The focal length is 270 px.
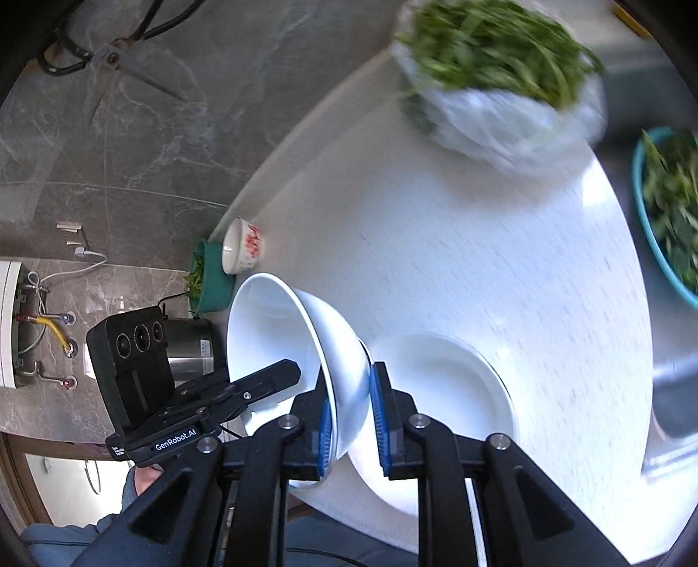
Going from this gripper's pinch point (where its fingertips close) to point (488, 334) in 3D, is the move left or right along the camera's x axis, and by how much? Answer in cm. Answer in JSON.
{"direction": "right", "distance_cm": 10.8}

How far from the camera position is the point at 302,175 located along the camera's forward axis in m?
0.409

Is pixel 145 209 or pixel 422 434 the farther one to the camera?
pixel 145 209

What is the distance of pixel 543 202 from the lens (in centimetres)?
16.1

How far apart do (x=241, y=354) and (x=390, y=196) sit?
0.708 feet

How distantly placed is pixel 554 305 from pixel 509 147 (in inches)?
4.60

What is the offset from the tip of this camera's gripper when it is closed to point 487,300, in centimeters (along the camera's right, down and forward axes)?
(10.8, -3.6, 6.7)

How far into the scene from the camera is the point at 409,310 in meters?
0.250

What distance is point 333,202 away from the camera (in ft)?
1.130

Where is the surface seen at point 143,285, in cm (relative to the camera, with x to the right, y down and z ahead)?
(-70.0, -5.1, 70.9)

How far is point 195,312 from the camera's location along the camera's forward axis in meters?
0.570

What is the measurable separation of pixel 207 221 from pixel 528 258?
0.620 metres

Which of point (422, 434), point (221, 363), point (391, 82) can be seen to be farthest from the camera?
point (221, 363)

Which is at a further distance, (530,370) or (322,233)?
(322,233)

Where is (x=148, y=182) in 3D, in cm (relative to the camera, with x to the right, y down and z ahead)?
(-37.1, -21.8, 35.4)

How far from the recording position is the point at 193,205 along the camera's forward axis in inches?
18.51

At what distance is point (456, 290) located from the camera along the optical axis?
217 millimetres

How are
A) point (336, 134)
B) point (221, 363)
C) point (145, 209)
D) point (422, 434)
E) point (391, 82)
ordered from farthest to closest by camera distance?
1. point (221, 363)
2. point (145, 209)
3. point (336, 134)
4. point (391, 82)
5. point (422, 434)

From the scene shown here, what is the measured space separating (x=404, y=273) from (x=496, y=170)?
5.26 inches

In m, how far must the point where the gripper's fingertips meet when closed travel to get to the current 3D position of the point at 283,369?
0.060

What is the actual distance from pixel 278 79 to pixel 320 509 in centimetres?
59.9

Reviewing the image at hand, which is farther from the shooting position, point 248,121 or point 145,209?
point 145,209

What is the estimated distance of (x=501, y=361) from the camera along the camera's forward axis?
18.3cm

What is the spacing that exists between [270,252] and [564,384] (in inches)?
18.40

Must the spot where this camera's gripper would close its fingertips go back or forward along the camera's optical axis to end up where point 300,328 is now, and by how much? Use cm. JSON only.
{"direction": "forward", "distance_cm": 4.2}

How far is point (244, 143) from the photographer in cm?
34.0

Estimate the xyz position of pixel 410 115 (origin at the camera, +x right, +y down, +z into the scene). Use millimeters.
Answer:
(59, -184, 217)
